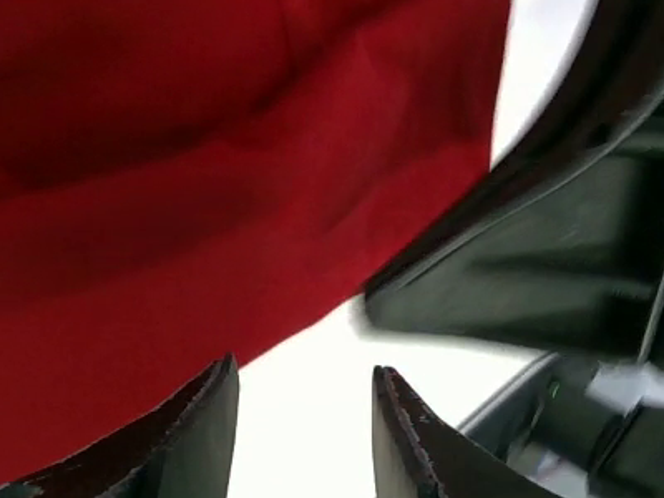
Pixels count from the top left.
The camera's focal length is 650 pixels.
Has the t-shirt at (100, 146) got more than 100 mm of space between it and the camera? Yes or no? Yes
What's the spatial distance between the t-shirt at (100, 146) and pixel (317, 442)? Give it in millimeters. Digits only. 214
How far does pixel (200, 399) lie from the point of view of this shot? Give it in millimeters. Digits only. 114
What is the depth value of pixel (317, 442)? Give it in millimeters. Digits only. 350
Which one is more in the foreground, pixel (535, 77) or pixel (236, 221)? pixel (236, 221)
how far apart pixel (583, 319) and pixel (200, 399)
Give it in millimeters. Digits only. 126
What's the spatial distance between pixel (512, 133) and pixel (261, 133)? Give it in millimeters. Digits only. 201
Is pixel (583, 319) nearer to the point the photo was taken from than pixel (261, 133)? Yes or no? Yes
